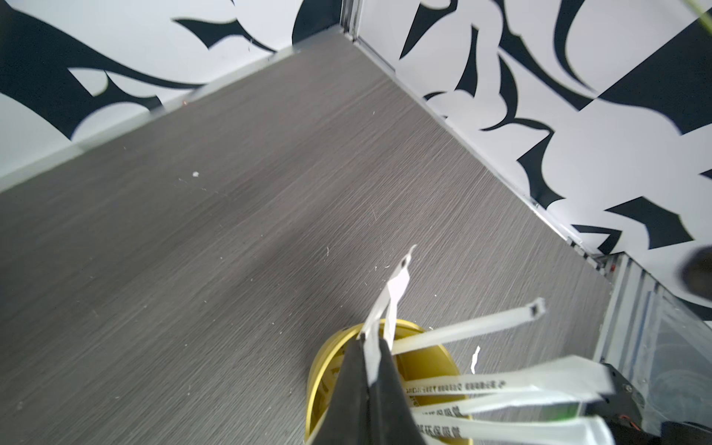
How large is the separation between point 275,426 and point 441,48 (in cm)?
61.5

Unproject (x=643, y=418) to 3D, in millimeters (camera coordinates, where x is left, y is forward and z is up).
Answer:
(-402, 356, -277)

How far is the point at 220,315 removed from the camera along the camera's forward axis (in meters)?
0.29

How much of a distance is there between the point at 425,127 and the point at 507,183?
0.19 metres

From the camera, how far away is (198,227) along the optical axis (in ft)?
1.07

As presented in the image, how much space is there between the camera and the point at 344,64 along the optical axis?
50.8 centimetres

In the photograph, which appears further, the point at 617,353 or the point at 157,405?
the point at 617,353

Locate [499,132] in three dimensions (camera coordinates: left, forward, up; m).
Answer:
(-0.279, 0.508, 0.154)

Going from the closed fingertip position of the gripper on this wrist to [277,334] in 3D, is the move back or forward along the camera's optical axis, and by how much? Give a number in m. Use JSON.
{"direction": "forward", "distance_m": 0.206}

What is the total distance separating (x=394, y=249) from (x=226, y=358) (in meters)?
0.25

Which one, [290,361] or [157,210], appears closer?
[290,361]

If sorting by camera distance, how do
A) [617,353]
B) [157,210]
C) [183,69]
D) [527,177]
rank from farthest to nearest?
1. [527,177]
2. [617,353]
3. [183,69]
4. [157,210]

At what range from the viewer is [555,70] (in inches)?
15.43

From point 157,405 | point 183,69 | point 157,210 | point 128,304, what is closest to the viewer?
point 157,405

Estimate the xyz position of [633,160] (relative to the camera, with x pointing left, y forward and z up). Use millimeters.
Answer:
(-427, 391, 78)

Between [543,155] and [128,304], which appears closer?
[128,304]

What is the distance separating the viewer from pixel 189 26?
13.55 inches

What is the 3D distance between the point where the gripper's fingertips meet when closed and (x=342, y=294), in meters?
0.25

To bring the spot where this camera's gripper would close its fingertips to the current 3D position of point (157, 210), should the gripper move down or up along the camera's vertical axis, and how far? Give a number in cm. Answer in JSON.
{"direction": "up", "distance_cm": 5.5}

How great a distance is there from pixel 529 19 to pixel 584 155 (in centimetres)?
23.1

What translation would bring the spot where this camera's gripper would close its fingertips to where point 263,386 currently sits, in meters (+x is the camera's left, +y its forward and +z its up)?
(0.112, 0.183, -0.132)

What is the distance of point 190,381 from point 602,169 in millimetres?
661

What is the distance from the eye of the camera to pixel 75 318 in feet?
0.86

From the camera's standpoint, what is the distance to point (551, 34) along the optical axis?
0.37 m

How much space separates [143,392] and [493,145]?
65.2cm

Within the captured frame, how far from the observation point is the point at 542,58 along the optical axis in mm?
393

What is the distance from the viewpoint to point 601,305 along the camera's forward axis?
0.43 meters
